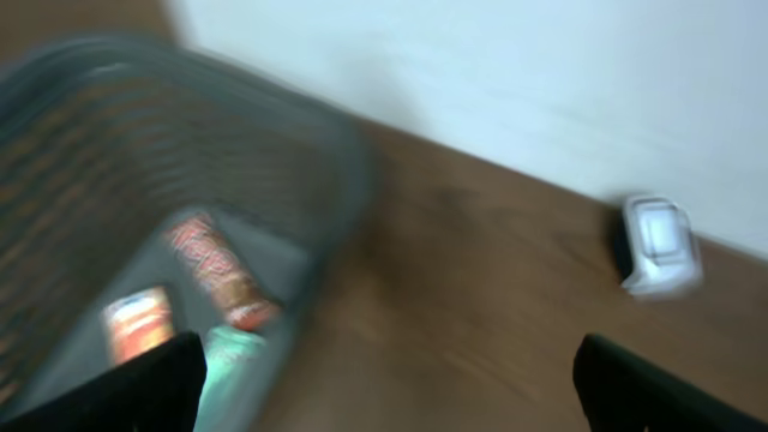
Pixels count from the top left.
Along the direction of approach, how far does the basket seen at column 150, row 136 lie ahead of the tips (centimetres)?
31.1 centimeters.
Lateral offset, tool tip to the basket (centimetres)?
Left 23.6 centimeters.
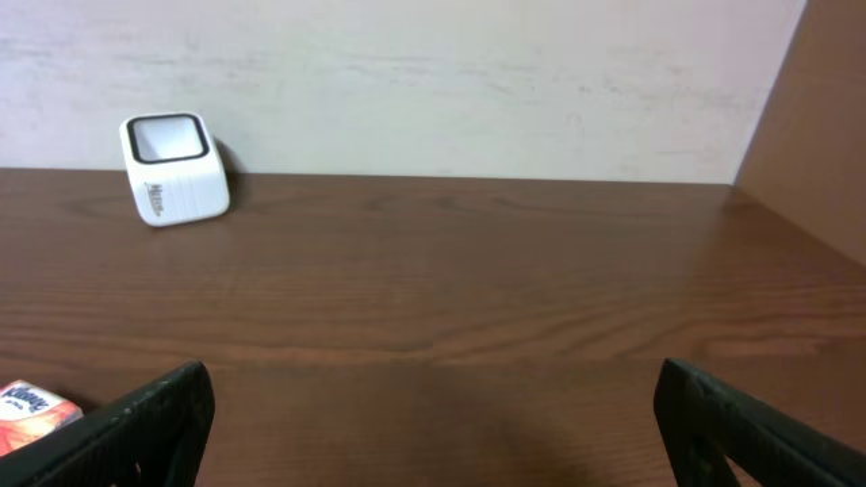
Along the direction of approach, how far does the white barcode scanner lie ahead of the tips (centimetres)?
35.9 centimeters.
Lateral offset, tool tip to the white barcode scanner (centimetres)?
Left 25.9 centimeters.
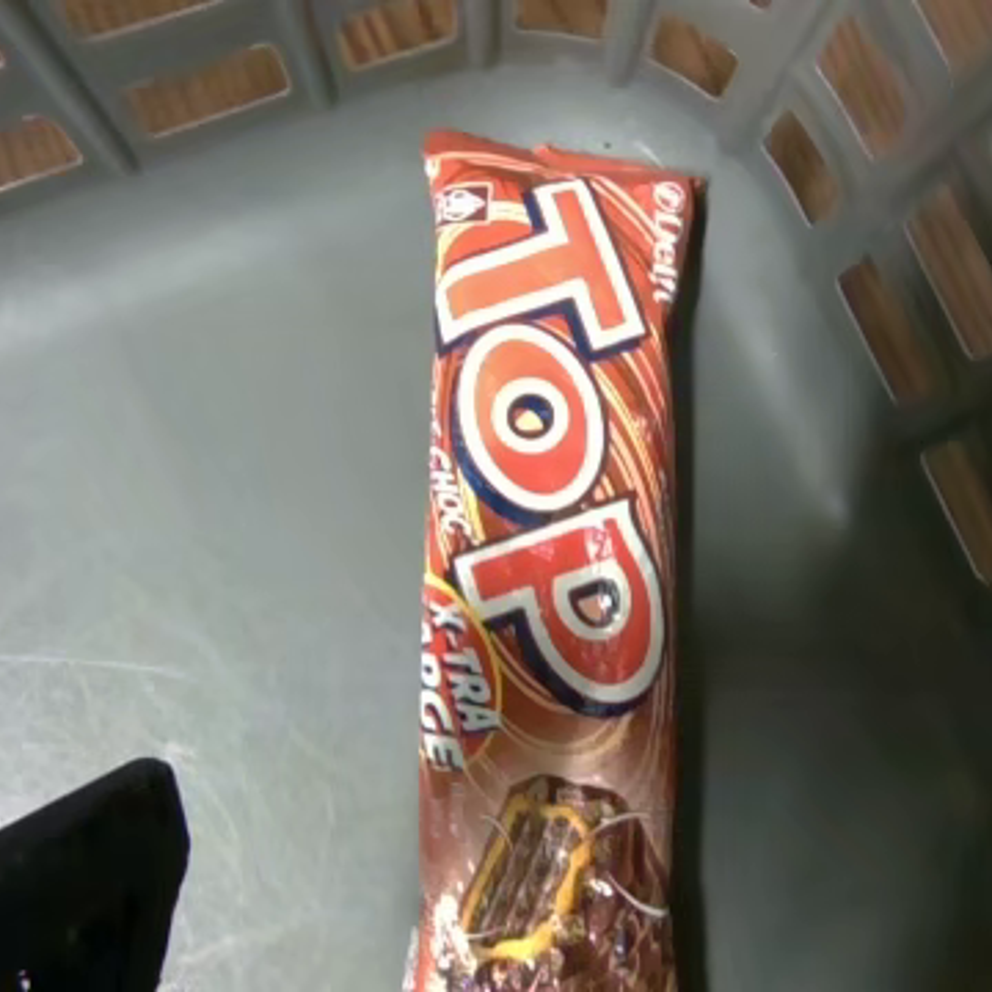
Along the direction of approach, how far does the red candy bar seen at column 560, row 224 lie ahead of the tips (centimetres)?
9.4 centimeters.
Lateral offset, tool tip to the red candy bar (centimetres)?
Left 0.7 centimeters.
